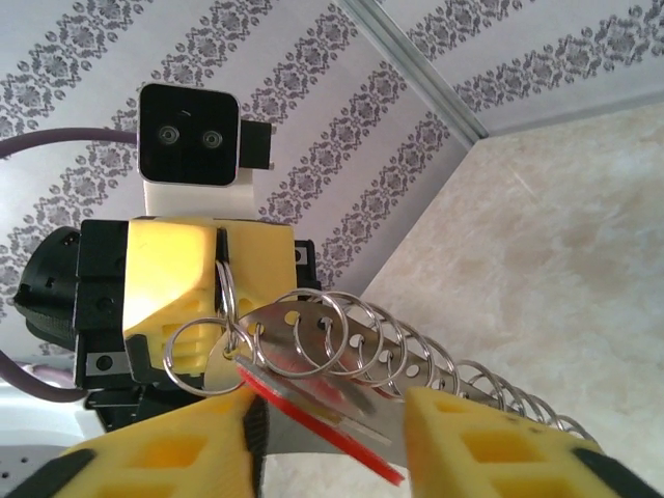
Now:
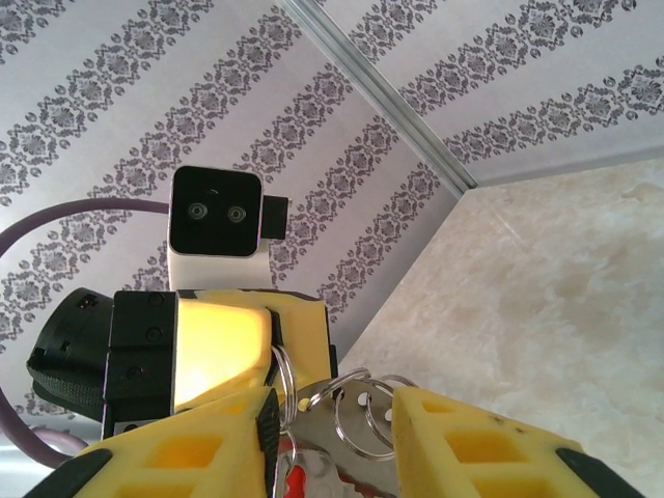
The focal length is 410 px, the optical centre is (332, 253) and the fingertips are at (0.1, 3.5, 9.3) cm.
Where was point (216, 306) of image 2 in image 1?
[162, 226]
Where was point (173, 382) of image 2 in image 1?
[123, 308]
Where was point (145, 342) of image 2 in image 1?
[116, 273]
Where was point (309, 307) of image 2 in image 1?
[271, 230]
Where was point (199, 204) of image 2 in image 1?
[170, 128]
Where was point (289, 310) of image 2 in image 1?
[240, 228]
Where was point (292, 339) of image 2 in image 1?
[240, 257]
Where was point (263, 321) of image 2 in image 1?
[207, 238]
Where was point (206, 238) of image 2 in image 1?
[180, 165]
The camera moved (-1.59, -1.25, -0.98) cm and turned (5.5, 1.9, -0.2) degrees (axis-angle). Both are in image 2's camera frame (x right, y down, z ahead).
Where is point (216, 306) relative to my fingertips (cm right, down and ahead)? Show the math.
Same point in image 1: (162, 226)
Lens distortion: small
Corrected for the turn = (162, 226) rotated by (-5.5, -1.9, 0.2) degrees = (146, 265)
Parallax in x = 146 - 216 = -70 px
Pixels from centre = 146 - 332 = -186 px
Depth = (focal length * move right - pixels from centre * move ahead) / parallax = (410 * (-1.59) - (-186) * (-0.98)) / (-70) = (-651.9 - 182.28) / (-70) = -834.18 / (-70) = 11.9 cm
Right of the camera = (x - centre x) * depth / focal length = (216 - 332) * 11.9 / 410 = -3.4 cm
Down from the camera = (y - centre y) * depth / focal length = (306 - 253) * 11.9 / 410 = 1.5 cm
Offset = (right, down, depth) - fingertips = (-3.4, 1.5, 11.9) - (0.1, 3.5, 9.3) = (-3.5, -2.0, 2.6) cm
Between the fingers? no
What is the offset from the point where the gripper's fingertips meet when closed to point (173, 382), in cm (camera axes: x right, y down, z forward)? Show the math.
Same point in image 1: (123, 308)
Lens distortion: small
Corrected for the turn = (123, 308) rotated by (-5.5, -1.9, 0.2) degrees = (101, 349)
Parallax in x = 101 - 173 = -72 px
Pixels from centre = 101 - 332 = -231 px
Depth = (focal length * move right - pixels from centre * move ahead) / parallax = (410 * (-1.59) - (-231) * (-0.98)) / (-72) = (-651.9 - 226.38) / (-72) = -878.28 / (-72) = 12.2 cm
Right of the camera = (x - centre x) * depth / focal length = (173 - 332) * 12.2 / 410 = -4.7 cm
Down from the camera = (y - centre y) * depth / focal length = (382 - 253) * 12.2 / 410 = 3.8 cm
Offset = (right, down, depth) - fingertips = (-4.7, 3.8, 12.2) - (0.1, 3.5, 9.3) = (-4.8, 0.3, 2.9) cm
Between the fingers? no
